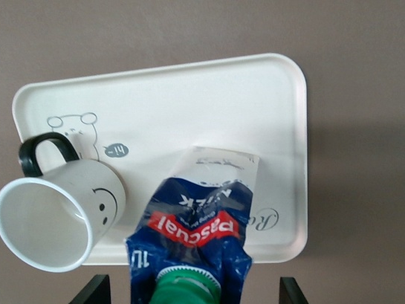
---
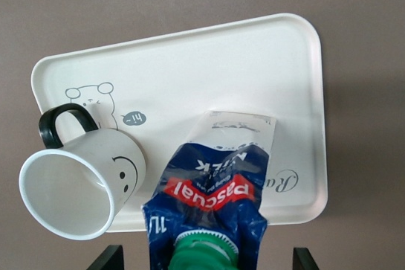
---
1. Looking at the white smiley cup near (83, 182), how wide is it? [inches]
3.4 inches
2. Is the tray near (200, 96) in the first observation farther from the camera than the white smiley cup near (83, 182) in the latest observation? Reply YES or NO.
NO
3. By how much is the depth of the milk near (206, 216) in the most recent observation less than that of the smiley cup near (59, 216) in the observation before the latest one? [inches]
7.3 inches
